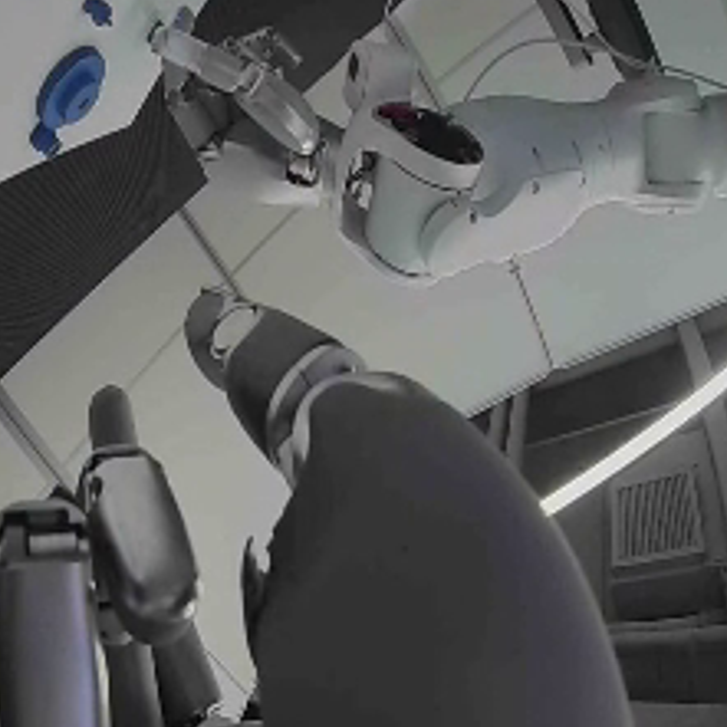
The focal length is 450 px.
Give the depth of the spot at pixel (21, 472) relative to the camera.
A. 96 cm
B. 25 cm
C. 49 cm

A. 96 cm

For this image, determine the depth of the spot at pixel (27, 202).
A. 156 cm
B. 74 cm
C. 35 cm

C. 35 cm

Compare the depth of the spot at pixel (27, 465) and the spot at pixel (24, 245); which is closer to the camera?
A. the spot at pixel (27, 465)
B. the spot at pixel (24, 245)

B. the spot at pixel (24, 245)

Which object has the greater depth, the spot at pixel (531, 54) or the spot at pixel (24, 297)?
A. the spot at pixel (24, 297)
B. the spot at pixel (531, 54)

B. the spot at pixel (531, 54)

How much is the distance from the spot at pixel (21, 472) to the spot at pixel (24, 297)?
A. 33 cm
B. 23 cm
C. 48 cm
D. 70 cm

D. 70 cm

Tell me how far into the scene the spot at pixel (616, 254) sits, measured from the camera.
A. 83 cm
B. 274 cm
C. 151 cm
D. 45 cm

C. 151 cm

